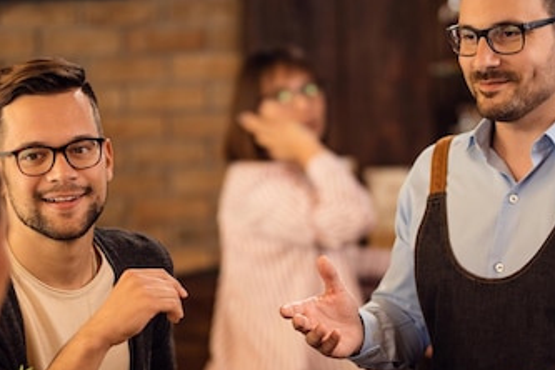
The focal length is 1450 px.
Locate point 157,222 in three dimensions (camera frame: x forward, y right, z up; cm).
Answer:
(570, -47, -15)

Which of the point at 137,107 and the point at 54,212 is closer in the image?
the point at 54,212

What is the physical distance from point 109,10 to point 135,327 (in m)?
3.33

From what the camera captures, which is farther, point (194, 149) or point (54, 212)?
point (194, 149)

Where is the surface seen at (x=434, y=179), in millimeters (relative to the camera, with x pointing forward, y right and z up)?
(2768, 299, 11)

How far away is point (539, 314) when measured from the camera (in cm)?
252

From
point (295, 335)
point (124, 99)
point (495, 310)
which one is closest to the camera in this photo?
point (495, 310)

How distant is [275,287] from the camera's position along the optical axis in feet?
14.6

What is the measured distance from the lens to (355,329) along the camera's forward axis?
102 inches

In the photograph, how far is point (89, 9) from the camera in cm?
557

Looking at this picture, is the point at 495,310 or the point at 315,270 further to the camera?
the point at 315,270

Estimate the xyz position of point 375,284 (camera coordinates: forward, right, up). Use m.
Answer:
(4.82, 0.33, -0.33)

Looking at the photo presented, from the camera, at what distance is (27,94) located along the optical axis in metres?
2.62

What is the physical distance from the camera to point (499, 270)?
2.60 metres

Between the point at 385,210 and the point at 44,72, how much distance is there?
124 inches

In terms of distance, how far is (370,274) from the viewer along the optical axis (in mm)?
4873

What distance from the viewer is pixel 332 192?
4.48 meters

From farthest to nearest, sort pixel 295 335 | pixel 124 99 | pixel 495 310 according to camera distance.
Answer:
1. pixel 124 99
2. pixel 295 335
3. pixel 495 310

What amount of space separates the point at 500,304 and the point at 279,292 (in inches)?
75.3

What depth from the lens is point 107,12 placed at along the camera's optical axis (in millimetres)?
5592

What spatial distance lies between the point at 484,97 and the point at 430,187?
217 mm

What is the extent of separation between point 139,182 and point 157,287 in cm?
324

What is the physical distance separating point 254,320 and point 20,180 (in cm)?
194
